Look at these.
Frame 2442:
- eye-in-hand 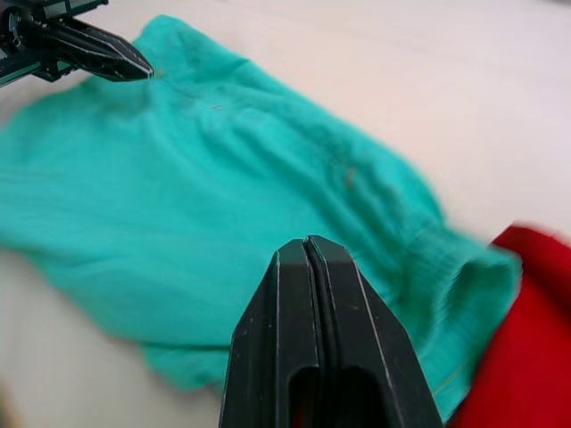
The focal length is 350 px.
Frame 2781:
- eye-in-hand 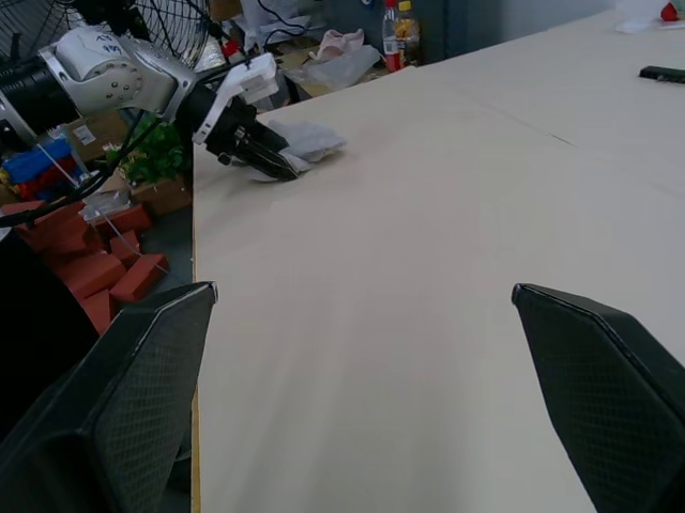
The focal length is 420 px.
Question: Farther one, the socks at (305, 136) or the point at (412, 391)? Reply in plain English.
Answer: In this photo, of the socks at (305, 136) and the point at (412, 391), the more distant one is the socks at (305, 136).

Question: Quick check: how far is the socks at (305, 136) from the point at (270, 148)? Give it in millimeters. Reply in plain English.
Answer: A straight line from the socks at (305, 136) to the point at (270, 148) would be 57 mm long.

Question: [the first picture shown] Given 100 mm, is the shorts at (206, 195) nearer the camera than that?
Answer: No

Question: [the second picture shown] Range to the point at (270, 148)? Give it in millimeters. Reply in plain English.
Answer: The camera depth at the point at (270, 148) is 455 mm.

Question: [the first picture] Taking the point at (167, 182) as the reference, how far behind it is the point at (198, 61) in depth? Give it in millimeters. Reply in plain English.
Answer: The extra depth of the point at (198, 61) over the point at (167, 182) is 70 mm.

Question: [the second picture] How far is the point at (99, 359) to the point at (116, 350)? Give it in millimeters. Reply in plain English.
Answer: The 3D distance between the point at (99, 359) and the point at (116, 350) comes to 3 mm.

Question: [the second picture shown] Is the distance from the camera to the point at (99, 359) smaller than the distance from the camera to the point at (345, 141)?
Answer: Yes

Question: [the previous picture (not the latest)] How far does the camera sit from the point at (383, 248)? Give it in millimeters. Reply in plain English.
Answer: From the lens, the point at (383, 248) is about 172 mm away.

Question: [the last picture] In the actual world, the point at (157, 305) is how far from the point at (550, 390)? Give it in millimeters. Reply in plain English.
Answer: The segment joining the point at (157, 305) and the point at (550, 390) has a length of 81 mm.

